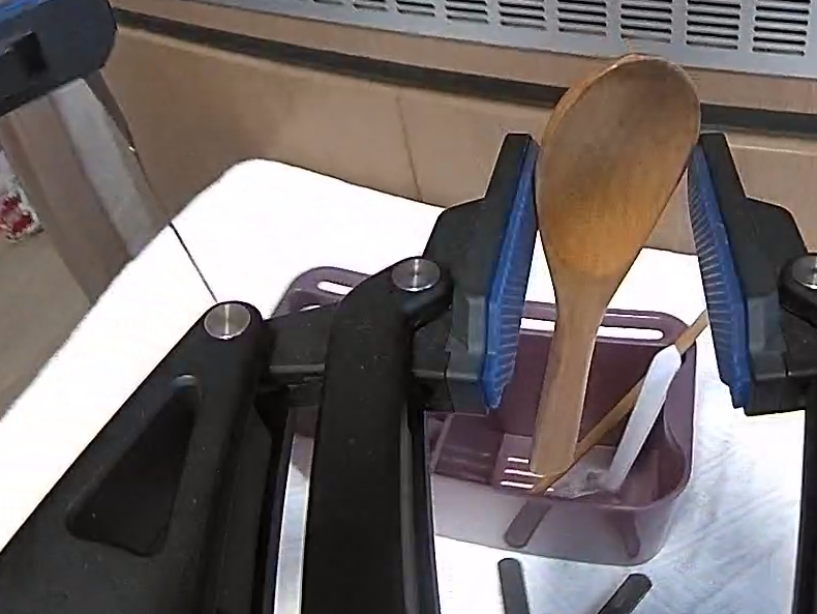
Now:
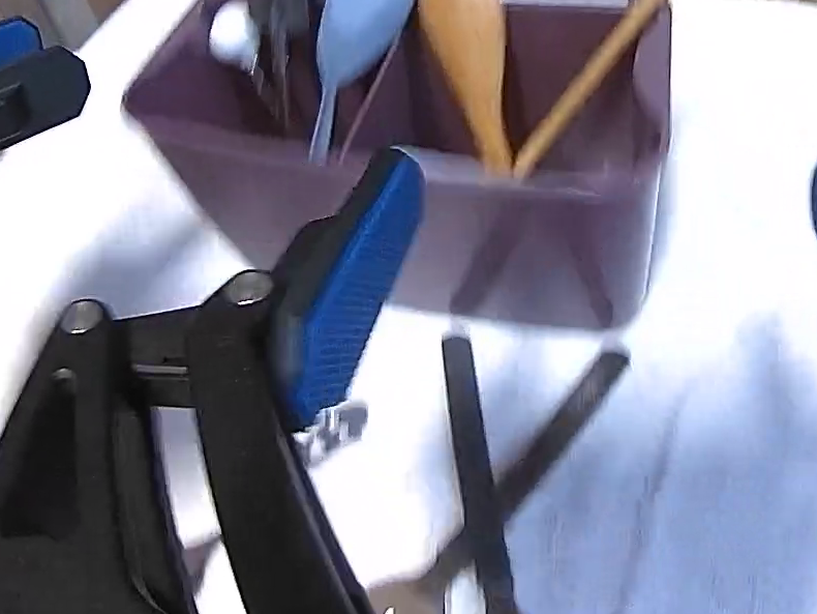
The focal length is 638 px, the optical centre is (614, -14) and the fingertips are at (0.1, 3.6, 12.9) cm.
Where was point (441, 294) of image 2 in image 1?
[496, 530]
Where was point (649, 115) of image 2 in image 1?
[674, 457]
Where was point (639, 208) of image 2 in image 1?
[662, 512]
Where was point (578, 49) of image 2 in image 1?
[617, 377]
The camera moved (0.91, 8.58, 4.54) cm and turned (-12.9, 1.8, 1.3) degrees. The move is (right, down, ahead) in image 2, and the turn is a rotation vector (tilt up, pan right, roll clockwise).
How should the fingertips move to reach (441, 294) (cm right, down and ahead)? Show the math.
In image 1: (496, 530)
Lens distortion: too large to triangulate
Depth ≈ 20.6 cm
Right of the camera ≈ -6.3 cm
Down from the camera ≈ 11.2 cm
Offset = (right, down, depth) − fingertips = (-6.3, 11.2, 20.6) − (0.1, 3.6, 12.9) = (-6.4, 7.6, 7.7) cm
Between the fingers? no
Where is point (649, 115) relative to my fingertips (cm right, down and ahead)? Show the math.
In image 1: (674, 457)
Lens distortion: too large to triangulate
Depth ≈ 17.5 cm
Right of the camera = (x − centre x) × depth / focal length = (649 − 614) × 17.5 / 638 = 1.0 cm
Down from the camera = (y − centre y) × depth / focal length = (115 − (-14)) × 17.5 / 638 = 3.5 cm
Offset = (right, down, depth) − fingertips = (1.0, 3.5, 17.5) − (0.1, 3.6, 12.9) = (0.9, -0.1, 4.6) cm
Between the fingers? no
